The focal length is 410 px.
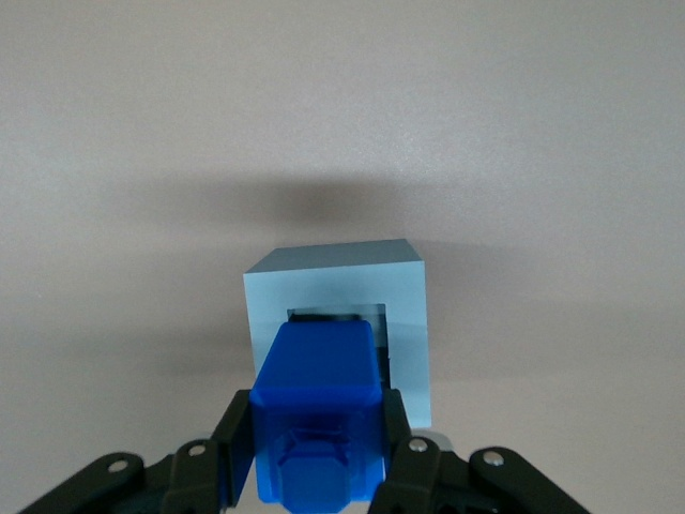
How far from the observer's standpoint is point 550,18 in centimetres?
25.5

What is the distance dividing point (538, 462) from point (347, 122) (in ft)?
0.918

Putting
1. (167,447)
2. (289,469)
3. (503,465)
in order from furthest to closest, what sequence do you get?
(167,447), (289,469), (503,465)

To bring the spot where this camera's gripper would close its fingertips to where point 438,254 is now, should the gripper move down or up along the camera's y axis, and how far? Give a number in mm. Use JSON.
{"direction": "up", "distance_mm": 56}

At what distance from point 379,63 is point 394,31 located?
0.021 metres

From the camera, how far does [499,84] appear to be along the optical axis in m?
0.261

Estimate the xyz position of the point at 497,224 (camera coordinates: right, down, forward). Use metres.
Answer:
(0.100, -0.022, 0.275)

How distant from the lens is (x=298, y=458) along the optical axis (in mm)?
130

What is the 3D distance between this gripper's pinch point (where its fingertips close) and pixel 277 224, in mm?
150

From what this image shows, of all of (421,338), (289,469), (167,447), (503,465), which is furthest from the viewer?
(167,447)

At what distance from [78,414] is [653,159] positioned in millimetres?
441

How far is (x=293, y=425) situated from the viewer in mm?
142

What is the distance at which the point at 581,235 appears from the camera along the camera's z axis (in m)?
0.275

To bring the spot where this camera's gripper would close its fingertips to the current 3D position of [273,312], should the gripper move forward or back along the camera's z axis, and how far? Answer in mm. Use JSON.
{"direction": "forward", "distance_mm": 54}

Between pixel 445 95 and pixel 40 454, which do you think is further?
pixel 40 454

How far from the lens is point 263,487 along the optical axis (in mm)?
143

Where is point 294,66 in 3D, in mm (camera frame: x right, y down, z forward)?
(-33, -122, 262)

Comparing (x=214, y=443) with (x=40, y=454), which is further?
(x=40, y=454)

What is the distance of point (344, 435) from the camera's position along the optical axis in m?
0.140

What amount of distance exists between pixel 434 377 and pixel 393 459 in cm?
19.5

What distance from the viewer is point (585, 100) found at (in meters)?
0.262

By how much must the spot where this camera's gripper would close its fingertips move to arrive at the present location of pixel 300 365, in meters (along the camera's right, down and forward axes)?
(-0.009, -0.011, 0.006)

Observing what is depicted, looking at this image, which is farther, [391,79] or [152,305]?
[152,305]

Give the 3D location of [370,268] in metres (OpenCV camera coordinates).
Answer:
(0.012, 0.005, 0.203)

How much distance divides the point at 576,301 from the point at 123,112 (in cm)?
33.0

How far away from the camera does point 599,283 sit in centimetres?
28.0

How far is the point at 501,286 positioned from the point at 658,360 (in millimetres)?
125
